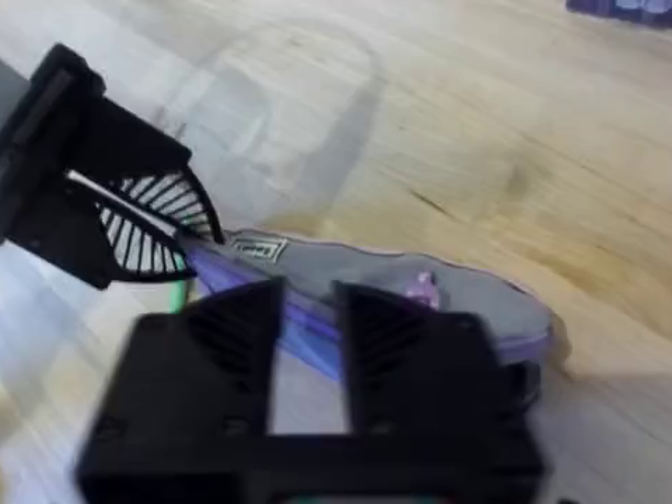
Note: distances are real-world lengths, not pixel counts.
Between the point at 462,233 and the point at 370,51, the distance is 155 millimeters.
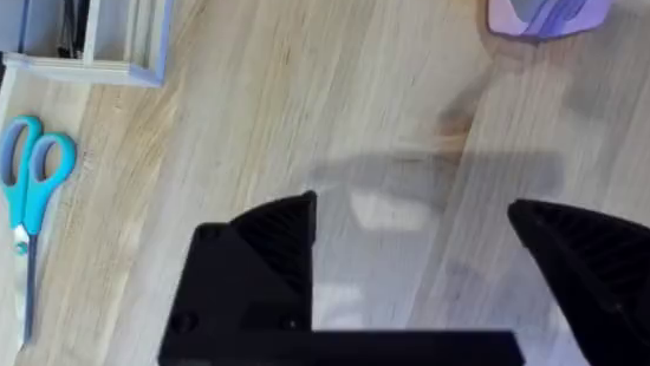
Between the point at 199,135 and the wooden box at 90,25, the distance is 117 millimeters.
